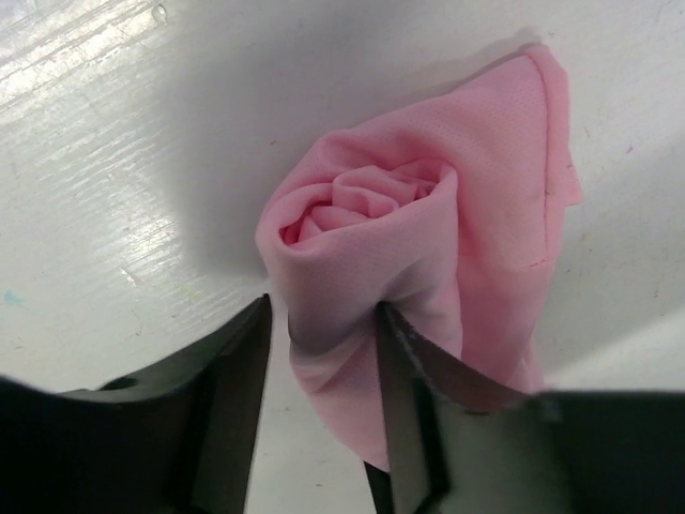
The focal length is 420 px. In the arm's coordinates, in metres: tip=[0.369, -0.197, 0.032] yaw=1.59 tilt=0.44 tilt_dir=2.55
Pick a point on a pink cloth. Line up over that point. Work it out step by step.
Pink cloth: at (426, 209)
Where the gripper would land: (324, 309)
Offset right in the picture ~ 0.028 m
Offset up in the picture ~ 0.041 m
Picture right, in the arm's axes = (cos(yaw), sin(yaw)) = (cos(1.59), sin(1.59)) = (-0.019, 1.000)
Picture up, in the arm's axes = (-sin(yaw), cos(yaw)) = (-1.000, -0.019)
Move = offset right * picture right + offset up * picture up = 0.028 * (-0.019, 1.000) + 0.041 * (-1.000, -0.019) = (-0.042, 0.027) m
New position = tip + move = (0.369, -0.197) + (-0.042, 0.027) = (0.327, -0.170) m
Length of the move = sqrt((-0.042)**2 + 0.027**2) = 0.050 m
Lined up to begin with (within 0.02 m)? 0.050 >= 0.02, so no
